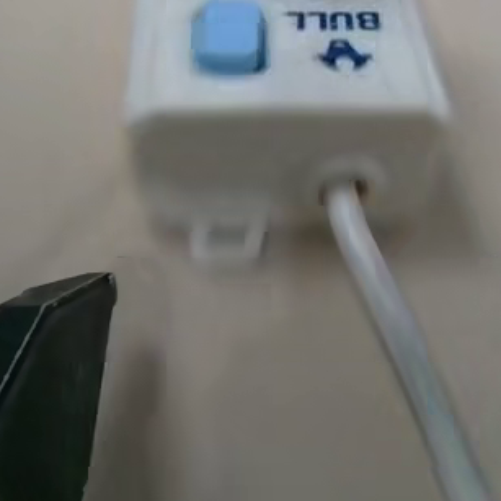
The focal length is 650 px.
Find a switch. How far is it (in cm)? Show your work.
Pixel: (230, 35)
Endpoints: (191, 36), (265, 36)
Apparent size = 265 - 191 = 74 px
Physical size ≈ 1.3 cm
Distance from the camera = focal length × physical size / apparent size = 650 × 1.3 / 74 = 11.4 cm
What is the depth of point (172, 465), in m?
0.108
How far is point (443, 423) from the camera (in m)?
0.097
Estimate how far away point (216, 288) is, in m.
0.129
